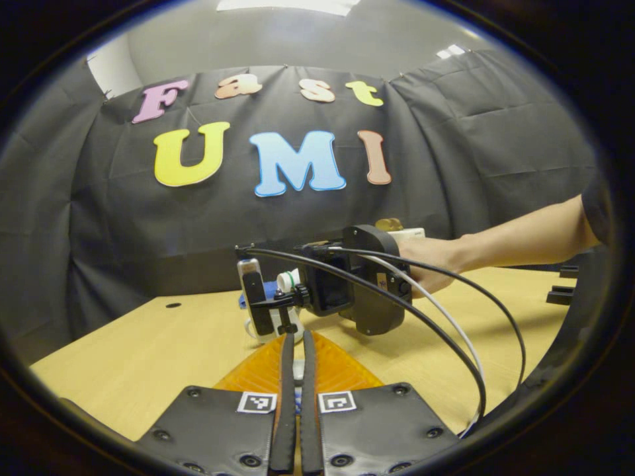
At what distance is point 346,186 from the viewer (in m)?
0.896

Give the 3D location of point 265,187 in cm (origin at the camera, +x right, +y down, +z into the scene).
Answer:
(-20.1, -22.8, 79.2)

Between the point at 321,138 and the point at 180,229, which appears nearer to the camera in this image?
the point at 180,229

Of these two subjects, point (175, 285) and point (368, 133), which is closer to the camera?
point (175, 285)

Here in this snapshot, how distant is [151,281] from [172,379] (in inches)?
27.42

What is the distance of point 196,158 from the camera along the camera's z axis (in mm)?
718

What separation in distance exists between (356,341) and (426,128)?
1256 mm

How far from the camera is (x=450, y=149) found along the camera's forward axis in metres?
0.856

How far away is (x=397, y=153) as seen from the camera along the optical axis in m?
1.002

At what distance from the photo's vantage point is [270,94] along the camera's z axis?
82.6cm

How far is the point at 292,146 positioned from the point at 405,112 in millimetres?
807

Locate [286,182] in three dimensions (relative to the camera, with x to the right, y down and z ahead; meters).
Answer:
(-0.123, -0.256, 0.816)

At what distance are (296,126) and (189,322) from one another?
963 millimetres

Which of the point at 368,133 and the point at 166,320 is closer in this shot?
the point at 166,320

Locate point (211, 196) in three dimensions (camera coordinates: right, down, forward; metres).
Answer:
(-0.408, -0.188, 0.737)

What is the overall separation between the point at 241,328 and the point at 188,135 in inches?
35.63

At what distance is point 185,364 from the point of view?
0.795 feet

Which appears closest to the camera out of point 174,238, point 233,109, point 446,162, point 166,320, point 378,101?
point 166,320

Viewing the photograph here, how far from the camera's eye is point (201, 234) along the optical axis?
0.724 metres

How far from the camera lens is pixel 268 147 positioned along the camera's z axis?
80.3cm

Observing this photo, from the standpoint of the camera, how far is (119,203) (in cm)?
60.1

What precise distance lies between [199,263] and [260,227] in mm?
297

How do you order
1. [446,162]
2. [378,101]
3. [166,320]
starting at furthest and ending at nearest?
[378,101] → [446,162] → [166,320]
